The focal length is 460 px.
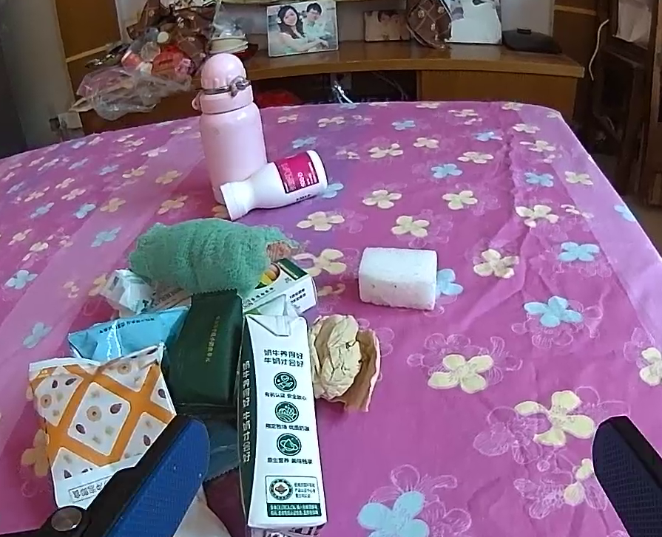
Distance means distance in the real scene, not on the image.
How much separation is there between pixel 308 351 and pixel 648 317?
26.6 centimetres

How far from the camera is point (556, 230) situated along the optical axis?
1.334ft

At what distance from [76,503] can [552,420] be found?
279 millimetres

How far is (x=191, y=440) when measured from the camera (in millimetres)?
107

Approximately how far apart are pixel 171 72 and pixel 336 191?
3.971 ft

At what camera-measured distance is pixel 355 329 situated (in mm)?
274

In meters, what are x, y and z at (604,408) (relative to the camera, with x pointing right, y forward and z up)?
(0.171, 0.241, -0.088)

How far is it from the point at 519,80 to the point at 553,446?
4.525 feet

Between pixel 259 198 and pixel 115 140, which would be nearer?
pixel 259 198

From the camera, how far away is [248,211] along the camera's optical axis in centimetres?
48.6

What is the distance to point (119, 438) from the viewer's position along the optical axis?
217 millimetres

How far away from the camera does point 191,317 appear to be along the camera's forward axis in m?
0.268

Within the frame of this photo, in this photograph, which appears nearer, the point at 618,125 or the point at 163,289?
the point at 163,289

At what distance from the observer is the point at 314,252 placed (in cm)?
41.8

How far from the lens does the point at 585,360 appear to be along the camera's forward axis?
0.900ft

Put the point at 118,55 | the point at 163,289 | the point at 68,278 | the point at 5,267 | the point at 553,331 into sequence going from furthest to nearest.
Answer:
the point at 118,55 → the point at 5,267 → the point at 68,278 → the point at 163,289 → the point at 553,331

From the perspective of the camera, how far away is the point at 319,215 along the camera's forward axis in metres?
0.473

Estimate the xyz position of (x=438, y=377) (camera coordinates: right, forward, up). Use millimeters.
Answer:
(69, 285, -71)

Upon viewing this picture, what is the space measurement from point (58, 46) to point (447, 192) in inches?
83.97

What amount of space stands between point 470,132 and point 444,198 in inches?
8.64

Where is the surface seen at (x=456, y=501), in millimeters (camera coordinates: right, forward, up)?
(64, 213, -124)

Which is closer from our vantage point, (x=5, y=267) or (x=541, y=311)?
(x=541, y=311)

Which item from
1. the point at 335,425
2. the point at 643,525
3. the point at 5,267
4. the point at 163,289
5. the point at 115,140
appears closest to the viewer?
the point at 643,525
